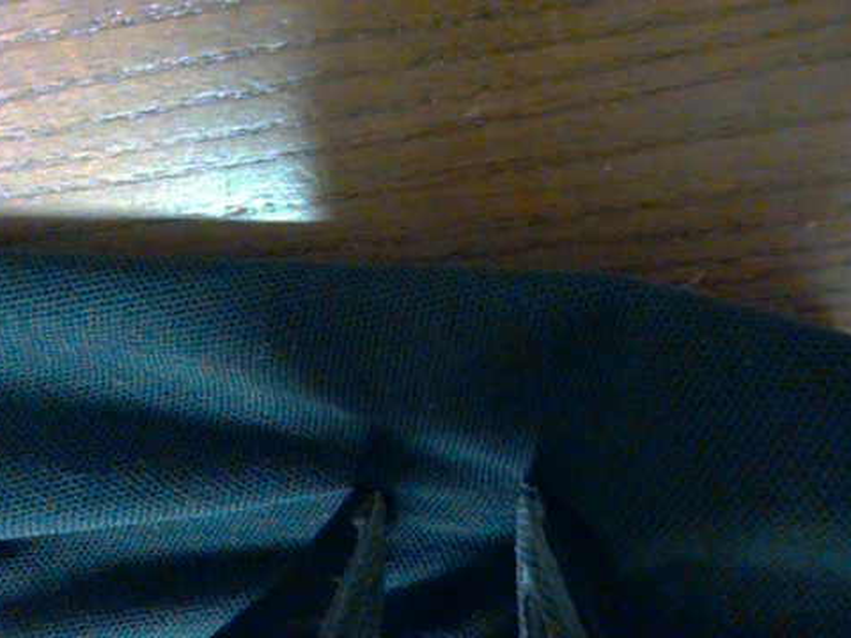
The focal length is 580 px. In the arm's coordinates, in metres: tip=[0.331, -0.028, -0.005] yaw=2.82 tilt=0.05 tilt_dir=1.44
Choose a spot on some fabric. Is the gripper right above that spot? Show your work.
Fabric: at (151, 406)
Spot straight below the gripper: (450, 527)
Error right in the picture ≈ -0.045 m
Error up in the picture ≈ 0.024 m
Picture right, in the arm's axes = (cos(yaw), sin(yaw)) = (cos(2.82), sin(2.82)) = (-0.949, 0.316)
Picture up, in the arm's axes = (-sin(yaw), cos(yaw)) = (-0.316, -0.949)
Move = error right × picture right + error up × picture up = -0.045 × (-0.949, 0.316) + 0.024 × (-0.316, -0.949) = (0.035, -0.037) m
Target = tip + move = (0.331, -0.028) + (0.035, -0.037) = (0.366, -0.065) m
Length of the move = √(0.035² + (-0.037)²) = 0.051 m
Lined up (within 0.02 m)? 0.051 ≥ 0.02, so no
